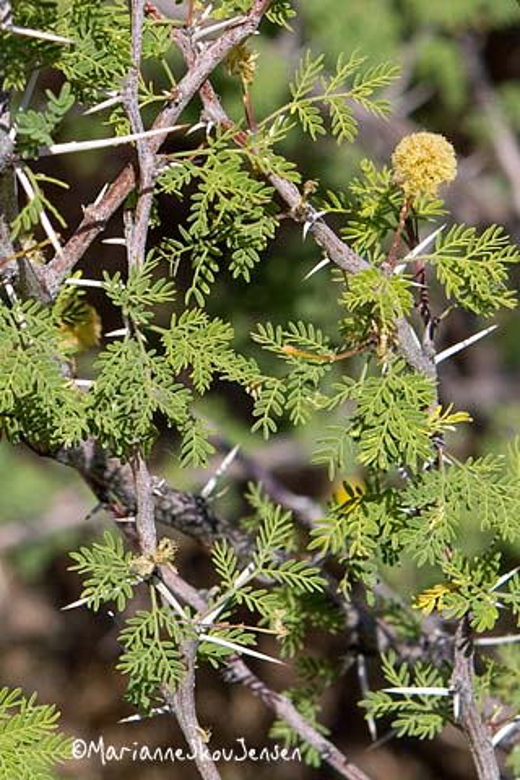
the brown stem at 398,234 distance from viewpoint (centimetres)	30.1
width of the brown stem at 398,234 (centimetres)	0.1
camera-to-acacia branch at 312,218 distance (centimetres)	30.8
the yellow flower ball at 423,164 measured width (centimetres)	1.0
